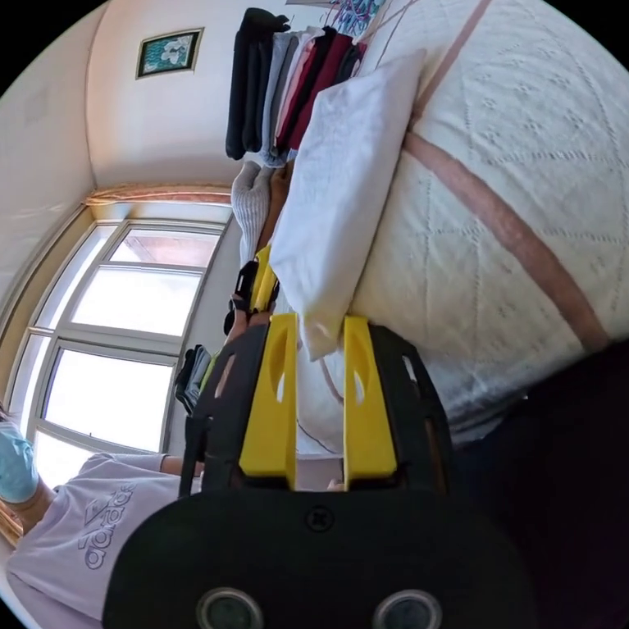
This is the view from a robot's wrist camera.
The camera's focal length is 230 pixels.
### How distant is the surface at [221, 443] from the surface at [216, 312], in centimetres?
Looks like 127.3 centimetres.

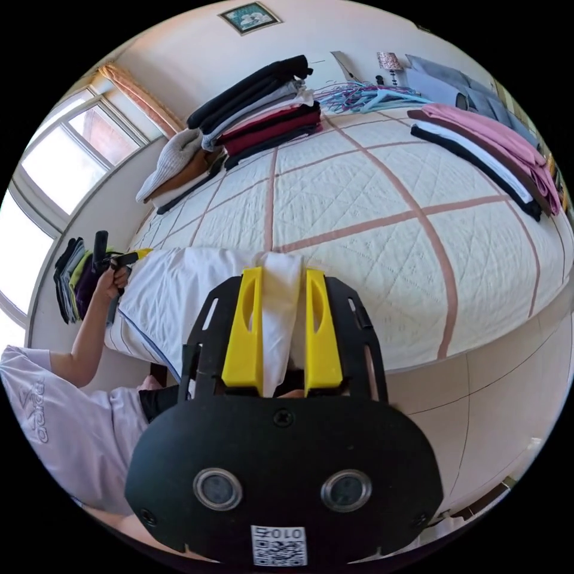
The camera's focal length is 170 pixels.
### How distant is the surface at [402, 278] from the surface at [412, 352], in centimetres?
Looks like 7.5 centimetres.

